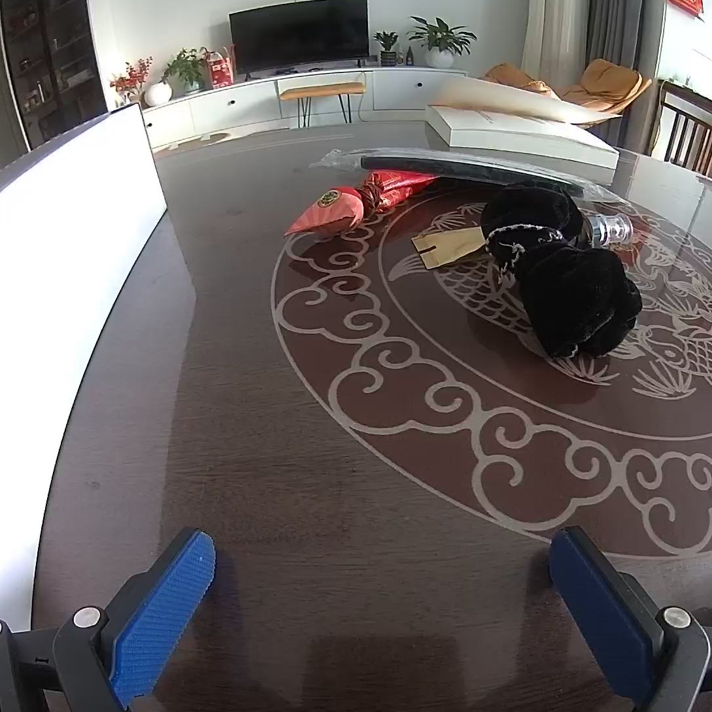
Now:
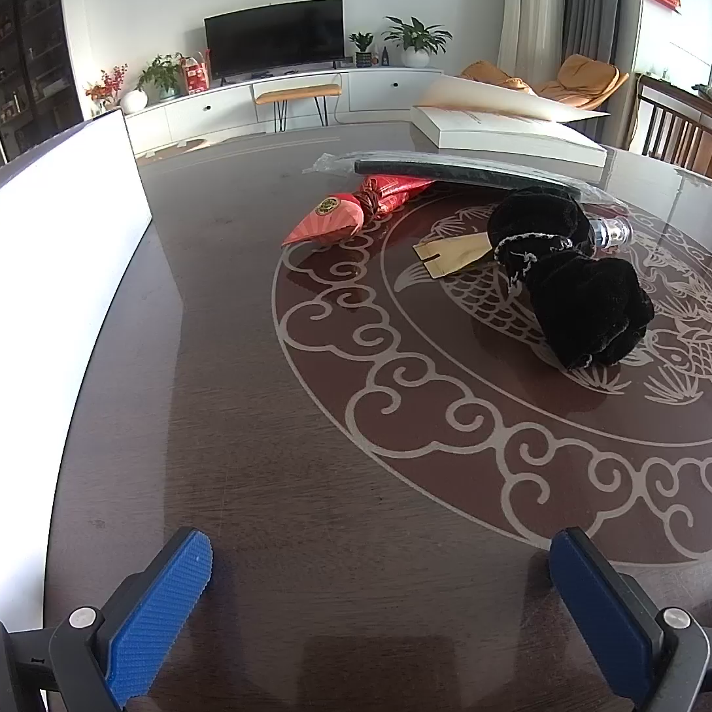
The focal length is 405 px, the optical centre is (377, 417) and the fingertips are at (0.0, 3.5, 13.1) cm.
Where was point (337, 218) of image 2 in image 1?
[337, 210]
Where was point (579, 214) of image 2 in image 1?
[571, 207]
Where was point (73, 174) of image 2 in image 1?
[89, 164]
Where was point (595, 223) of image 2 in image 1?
[594, 220]
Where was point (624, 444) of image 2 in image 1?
[606, 434]
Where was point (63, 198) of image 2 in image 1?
[79, 186]
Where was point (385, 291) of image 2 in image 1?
[379, 280]
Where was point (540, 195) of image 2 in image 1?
[531, 188]
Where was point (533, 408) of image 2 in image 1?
[513, 394]
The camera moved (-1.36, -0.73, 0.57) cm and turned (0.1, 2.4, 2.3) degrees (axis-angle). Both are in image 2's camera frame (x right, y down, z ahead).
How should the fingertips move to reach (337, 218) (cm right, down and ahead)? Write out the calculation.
In image 1: (337, 210)
Lens distortion: too large to triangulate
Depth by eye: about 18.6 cm
Right of the camera: about -2.0 cm
Down from the camera: about -10.0 cm
From the fingertips = (right, down, depth) - fingertips = (-2.0, -10.0, 18.6) - (0.0, 3.5, 13.1) = (-2.0, -13.5, 5.5) cm
Between the fingers? no
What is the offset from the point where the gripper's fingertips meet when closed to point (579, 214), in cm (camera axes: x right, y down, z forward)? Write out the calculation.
In image 1: (571, 207)
Lens distortion: too large to triangulate
Depth by eye: about 16.1 cm
Right of the camera: about 9.8 cm
Down from the camera: about -9.9 cm
From the fingertips = (right, down, depth) - fingertips = (9.8, -9.9, 16.1) - (0.0, 3.5, 13.1) = (9.8, -13.4, 3.0) cm
Between the fingers? no
